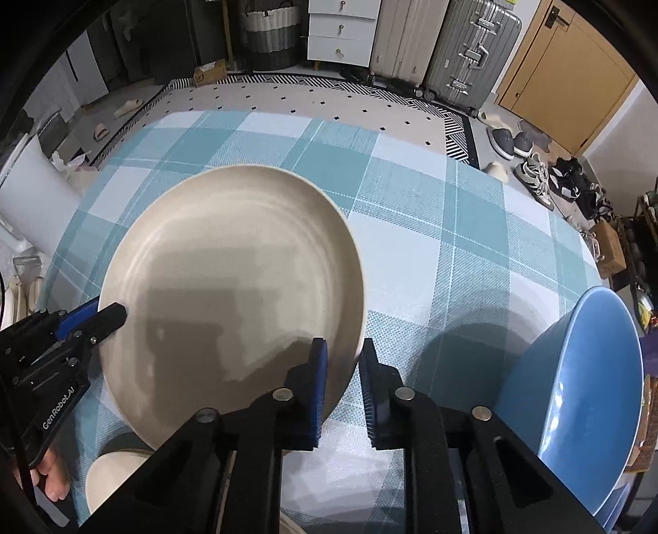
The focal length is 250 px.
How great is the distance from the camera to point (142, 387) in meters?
0.12

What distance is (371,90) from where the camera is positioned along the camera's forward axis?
111.6 cm

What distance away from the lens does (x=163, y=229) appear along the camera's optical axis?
15.8 centimetres

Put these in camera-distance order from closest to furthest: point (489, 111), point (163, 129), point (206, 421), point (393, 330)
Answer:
point (206, 421)
point (393, 330)
point (163, 129)
point (489, 111)

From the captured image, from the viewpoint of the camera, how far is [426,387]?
0.533 ft

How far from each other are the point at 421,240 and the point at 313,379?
0.513ft

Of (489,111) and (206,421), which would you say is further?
(489,111)

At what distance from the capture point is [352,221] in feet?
0.66

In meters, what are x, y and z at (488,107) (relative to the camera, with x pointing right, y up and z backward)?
(1.080, 1.290, -1.272)

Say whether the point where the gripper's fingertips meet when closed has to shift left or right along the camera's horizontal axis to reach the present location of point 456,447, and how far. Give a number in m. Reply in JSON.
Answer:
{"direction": "right", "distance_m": 0.036}

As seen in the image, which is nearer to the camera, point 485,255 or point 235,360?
point 235,360

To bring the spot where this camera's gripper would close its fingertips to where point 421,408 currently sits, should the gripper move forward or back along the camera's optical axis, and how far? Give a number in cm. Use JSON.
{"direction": "back", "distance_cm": 6.1}

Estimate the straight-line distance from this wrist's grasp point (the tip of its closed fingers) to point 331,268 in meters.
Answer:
0.06

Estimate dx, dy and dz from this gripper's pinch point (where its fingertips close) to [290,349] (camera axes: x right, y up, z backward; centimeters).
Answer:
(-3.2, -0.4, -1.5)

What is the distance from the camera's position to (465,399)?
0.530 ft

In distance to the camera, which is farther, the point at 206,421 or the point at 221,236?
the point at 221,236

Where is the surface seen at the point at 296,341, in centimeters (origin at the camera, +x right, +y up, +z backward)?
(-2.7, -3.5, -14.7)

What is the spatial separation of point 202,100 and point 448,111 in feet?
4.72

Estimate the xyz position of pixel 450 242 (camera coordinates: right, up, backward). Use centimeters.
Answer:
(9.5, 3.5, -20.5)

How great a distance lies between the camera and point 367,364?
0.10 m

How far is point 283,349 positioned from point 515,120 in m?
2.21

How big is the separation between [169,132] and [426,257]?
0.36m

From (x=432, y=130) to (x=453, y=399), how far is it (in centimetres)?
127.5

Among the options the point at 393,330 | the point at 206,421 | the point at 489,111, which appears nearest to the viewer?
the point at 206,421

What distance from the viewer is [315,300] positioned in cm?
15.8

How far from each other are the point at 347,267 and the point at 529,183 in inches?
52.87

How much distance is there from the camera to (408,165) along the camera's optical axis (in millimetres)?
233
